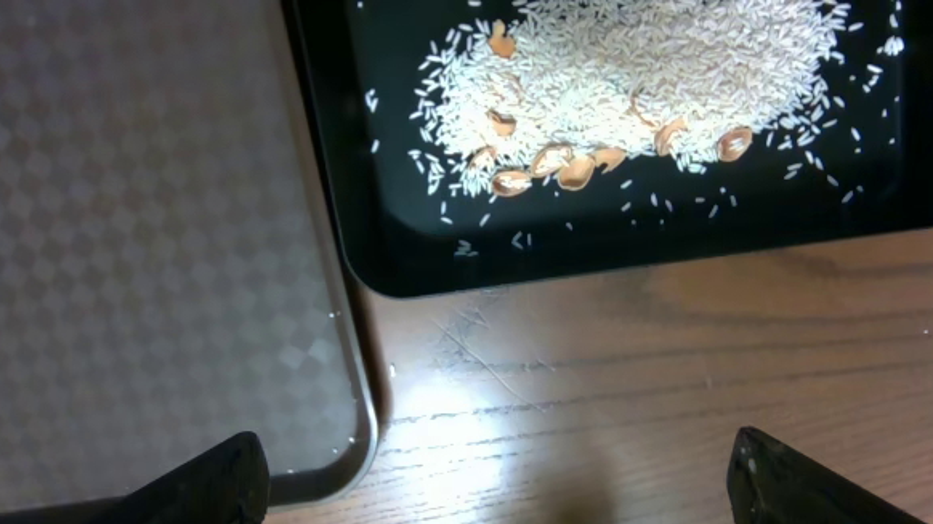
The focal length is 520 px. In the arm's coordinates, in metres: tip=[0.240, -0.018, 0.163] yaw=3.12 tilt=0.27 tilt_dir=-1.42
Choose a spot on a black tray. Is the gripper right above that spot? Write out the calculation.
Black tray: at (928, 175)
Where the gripper would land: (505, 297)
Gap right in the picture ≈ 0.199 m
Gap up in the picture ≈ 0.064 m
Picture right, in the arm's axes = (cos(yaw), sin(yaw)) = (cos(3.12), sin(3.12)) = (-1.000, 0.022)
Picture up, in the arm's axes = (-sin(yaw), cos(yaw)) = (-0.022, -1.000)
Move = gap right · picture right + gap up · picture up = 0.199 · (-1.000, 0.022) + 0.064 · (-0.022, -1.000) = (-0.200, -0.060) m
New position = tip + move = (0.240, -0.018) + (-0.200, -0.060) = (0.040, -0.078) m
Distance to move = √((-0.200)² + (-0.060)²) = 0.209 m
Lined up (within 0.02 m)? 0.209 ≥ 0.02, so no
